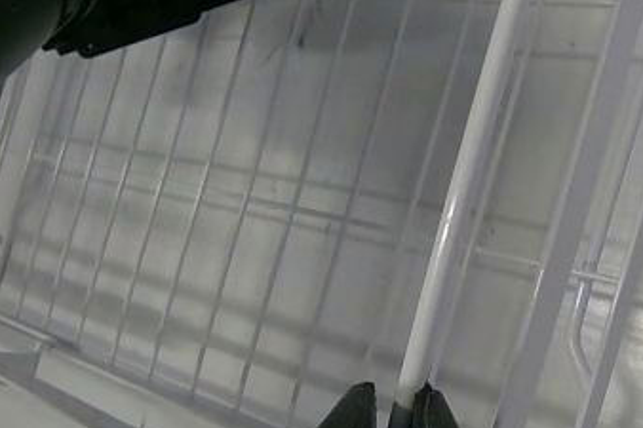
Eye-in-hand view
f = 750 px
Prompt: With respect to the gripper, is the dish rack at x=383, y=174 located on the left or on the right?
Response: left

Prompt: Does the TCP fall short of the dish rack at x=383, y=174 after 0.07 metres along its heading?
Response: yes

